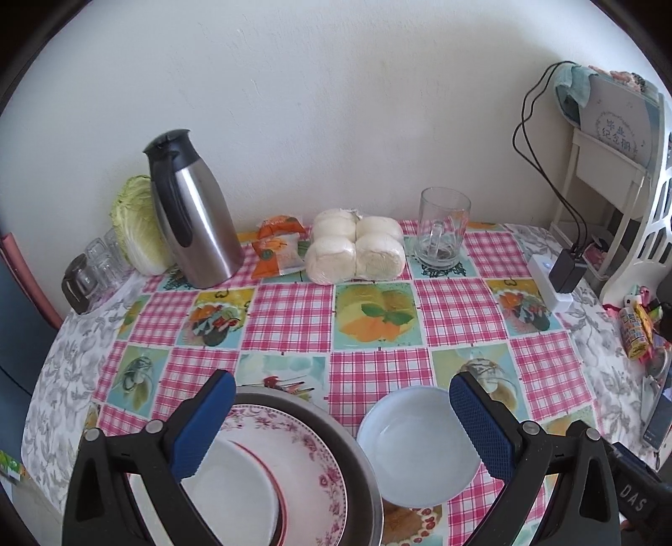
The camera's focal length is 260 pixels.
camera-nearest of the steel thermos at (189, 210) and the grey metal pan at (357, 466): The grey metal pan.
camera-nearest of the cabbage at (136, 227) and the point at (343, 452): The point at (343, 452).
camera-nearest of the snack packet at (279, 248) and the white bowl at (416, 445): The white bowl.
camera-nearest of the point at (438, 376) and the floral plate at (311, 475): The floral plate at (311, 475).
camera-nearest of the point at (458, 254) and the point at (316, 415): The point at (316, 415).
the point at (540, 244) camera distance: 43.4 centimeters.
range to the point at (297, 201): 52.1 centimeters.
